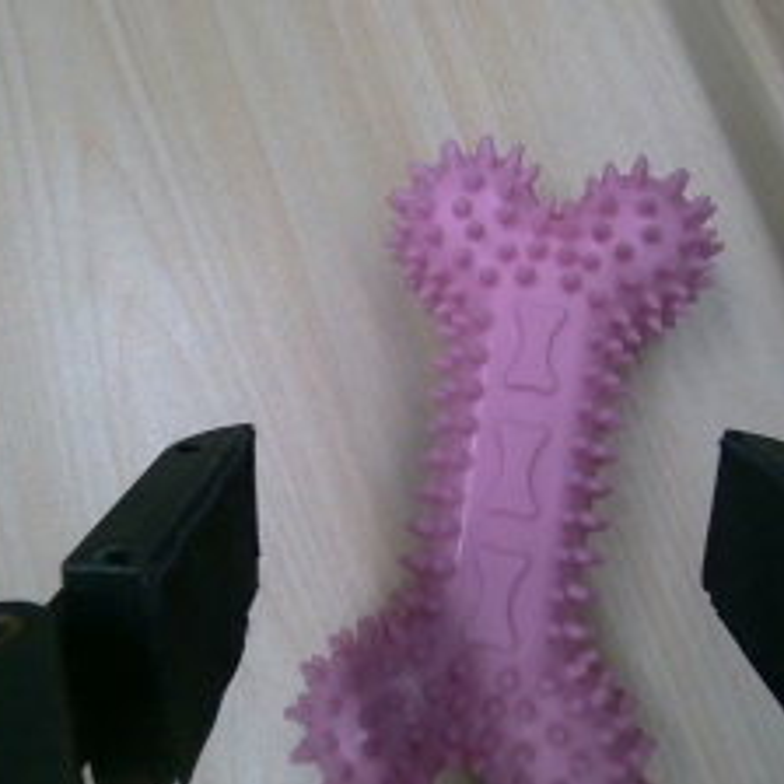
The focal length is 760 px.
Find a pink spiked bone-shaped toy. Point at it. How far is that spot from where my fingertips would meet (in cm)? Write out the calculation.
Where the fingertips would meet: pixel (467, 478), depth ≈ 11.2 cm
Pink spiked bone-shaped toy: pixel (463, 684), depth ≈ 11.7 cm
Forward = object depth - fingertip depth = 11.7 - 11.2 = 0.5 cm
Right of the fingertips ≈ 0.0 cm
Down from the fingertips ≈ 3.2 cm
Straight-line distance = sqrt(forward^2 + right^2 + down^2) = sqrt(0.5^2 + 0.0^2 + 3.2^2) = 3.2 cm
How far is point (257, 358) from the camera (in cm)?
15.7
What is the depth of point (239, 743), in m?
0.145
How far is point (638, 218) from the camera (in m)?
0.129
